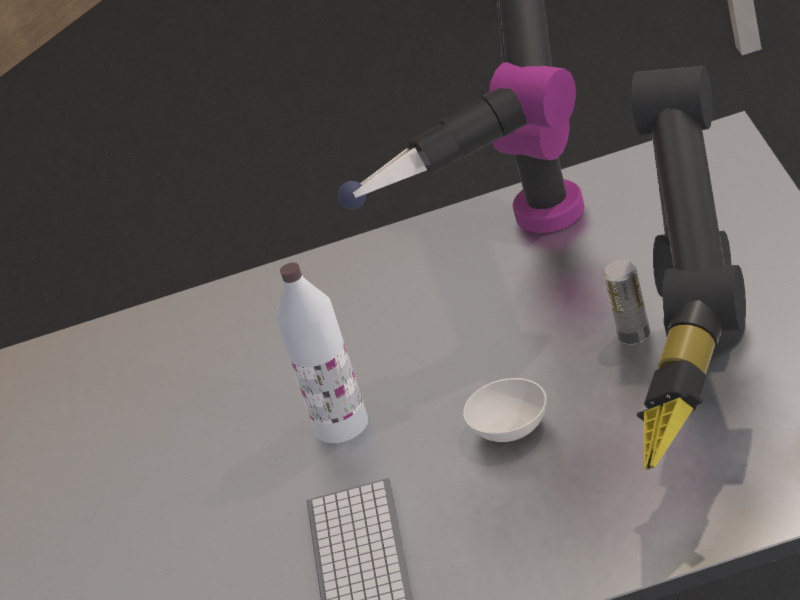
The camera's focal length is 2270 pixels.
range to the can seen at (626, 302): 3.5 meters
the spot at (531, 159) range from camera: 3.8 meters
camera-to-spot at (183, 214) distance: 5.8 meters
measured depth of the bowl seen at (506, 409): 3.5 meters
